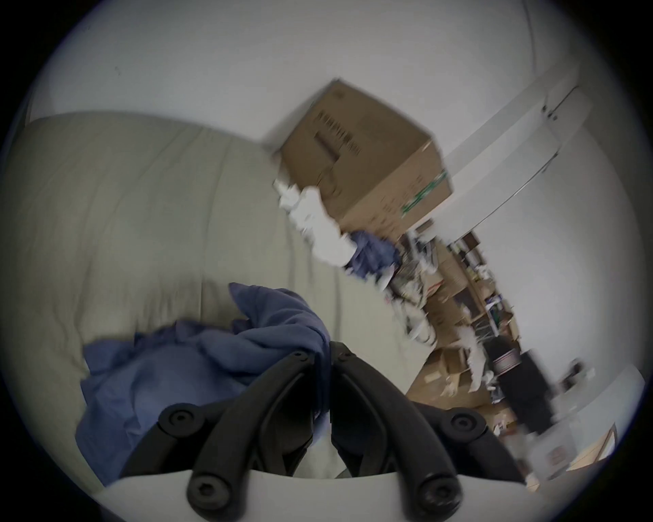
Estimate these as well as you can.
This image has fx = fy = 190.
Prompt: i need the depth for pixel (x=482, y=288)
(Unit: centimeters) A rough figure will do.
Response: Roughly 186 cm

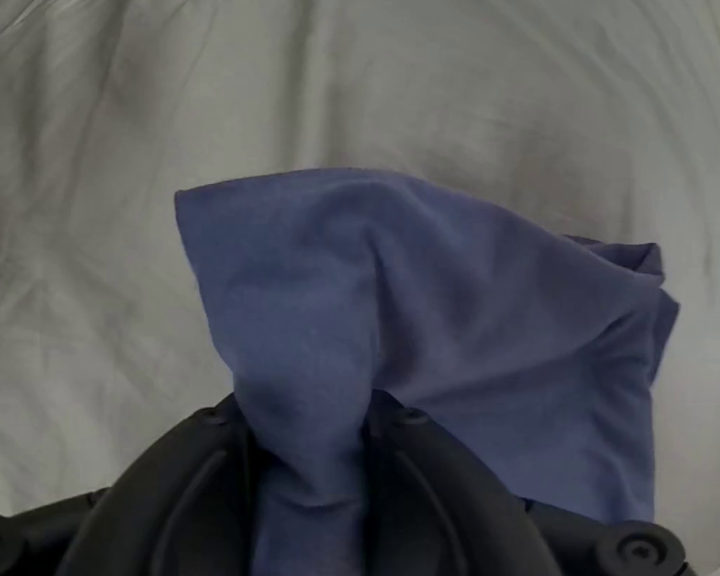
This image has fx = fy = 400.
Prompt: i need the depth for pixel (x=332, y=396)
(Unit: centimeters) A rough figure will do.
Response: Roughly 10 cm

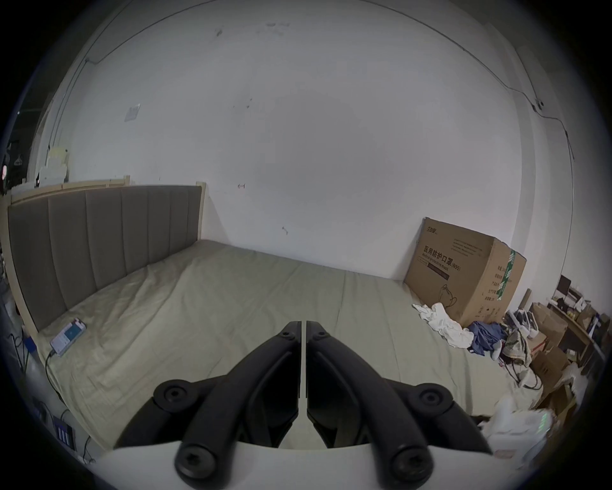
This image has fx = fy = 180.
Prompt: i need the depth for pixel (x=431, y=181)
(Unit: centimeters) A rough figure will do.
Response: Roughly 102 cm

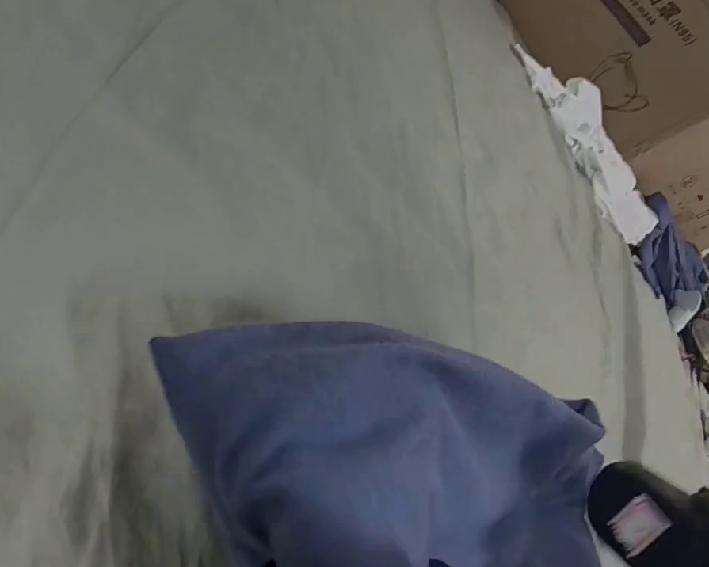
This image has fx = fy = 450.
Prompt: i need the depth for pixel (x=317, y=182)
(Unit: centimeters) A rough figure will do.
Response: Roughly 22 cm

